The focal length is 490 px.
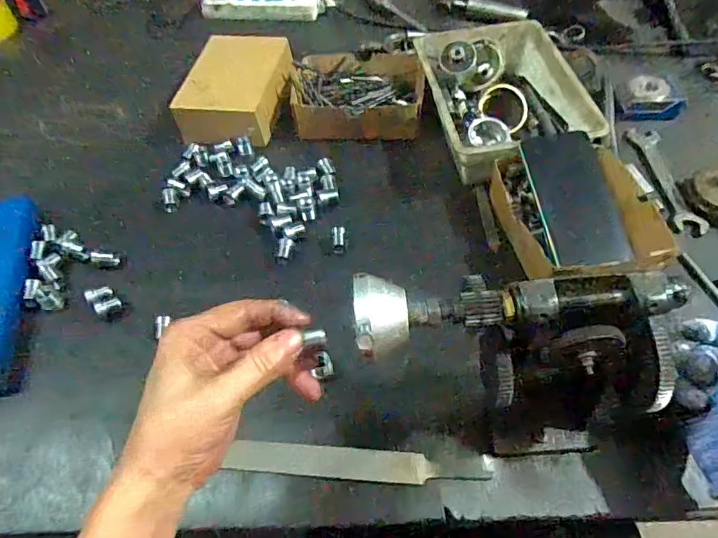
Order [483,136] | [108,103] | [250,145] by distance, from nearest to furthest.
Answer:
[483,136] → [250,145] → [108,103]

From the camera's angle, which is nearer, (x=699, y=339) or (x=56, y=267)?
(x=699, y=339)

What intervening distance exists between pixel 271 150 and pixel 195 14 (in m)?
0.39

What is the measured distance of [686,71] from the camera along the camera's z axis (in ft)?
2.38

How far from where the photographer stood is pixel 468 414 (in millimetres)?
410

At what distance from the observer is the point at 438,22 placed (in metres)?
0.85

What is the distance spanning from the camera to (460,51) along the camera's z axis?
637mm

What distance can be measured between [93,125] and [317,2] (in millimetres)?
431

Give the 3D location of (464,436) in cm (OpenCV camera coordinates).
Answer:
(8.7, 13.8, 40.4)

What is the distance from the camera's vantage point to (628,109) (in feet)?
2.13

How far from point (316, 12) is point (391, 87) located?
298 millimetres

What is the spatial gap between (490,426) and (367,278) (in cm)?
20.1

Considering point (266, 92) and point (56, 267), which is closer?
point (56, 267)

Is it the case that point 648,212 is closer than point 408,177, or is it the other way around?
point 648,212

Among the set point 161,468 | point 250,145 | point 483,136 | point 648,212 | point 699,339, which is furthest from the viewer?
point 250,145

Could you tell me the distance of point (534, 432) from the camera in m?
0.40

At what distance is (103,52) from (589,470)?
2.720ft

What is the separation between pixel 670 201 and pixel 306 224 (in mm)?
416

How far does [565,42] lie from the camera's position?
29.36 inches

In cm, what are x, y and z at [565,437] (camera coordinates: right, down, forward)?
(16.9, 13.8, 40.1)

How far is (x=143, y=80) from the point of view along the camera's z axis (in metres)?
0.77

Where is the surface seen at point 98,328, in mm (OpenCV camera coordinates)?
(-284, 65, 533)

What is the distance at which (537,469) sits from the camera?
396mm
